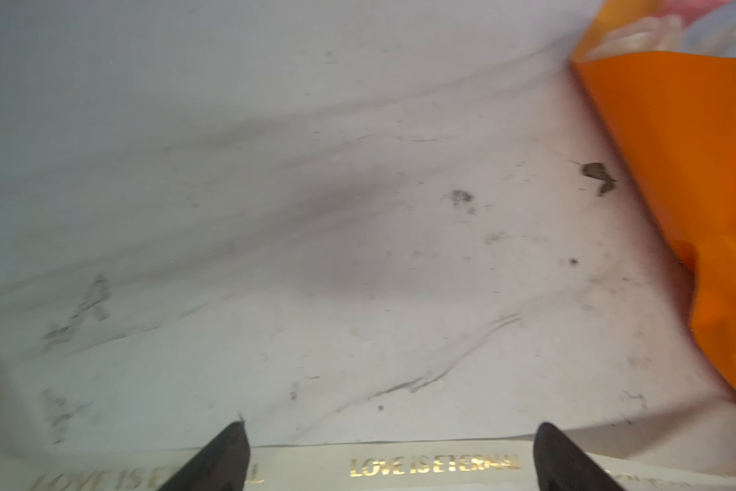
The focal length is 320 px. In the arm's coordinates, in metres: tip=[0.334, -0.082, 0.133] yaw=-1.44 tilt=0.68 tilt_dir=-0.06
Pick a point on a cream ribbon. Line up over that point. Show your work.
Cream ribbon: pixel (434, 464)
Going straight down, the gripper lands at: (364, 382)
Gap right in the image ≈ 0.047 m
Gap up in the image ≈ -0.050 m
Image right, in the arm's axes = (cos(yaw), sin(yaw)) = (cos(-1.44), sin(-1.44)) = (0.130, -0.991)
Image up, in the arm's axes = (-sin(yaw), cos(yaw)) = (0.991, 0.130)
Move = gap right × image right + gap up × image up = 0.047 × (0.130, -0.991) + (-0.050) × (0.991, 0.130) = (-0.043, -0.053) m
New position = tip + move = (0.334, -0.082) + (-0.043, -0.053) = (0.291, -0.135) m
Length of the move = √((-0.043)² + (-0.053)²) = 0.068 m
Lined up before the move (within 0.02 m)? 0.068 ≥ 0.02, so no
